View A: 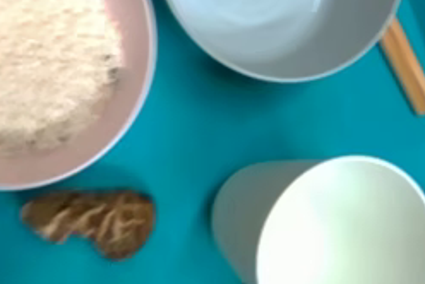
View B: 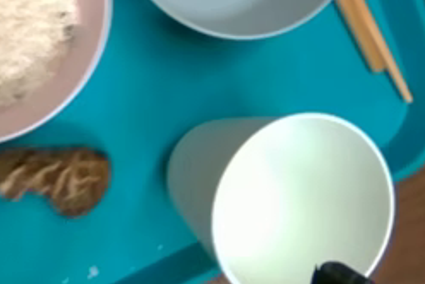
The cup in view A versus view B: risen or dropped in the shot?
Dropped

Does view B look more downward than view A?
Yes

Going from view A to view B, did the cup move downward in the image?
No

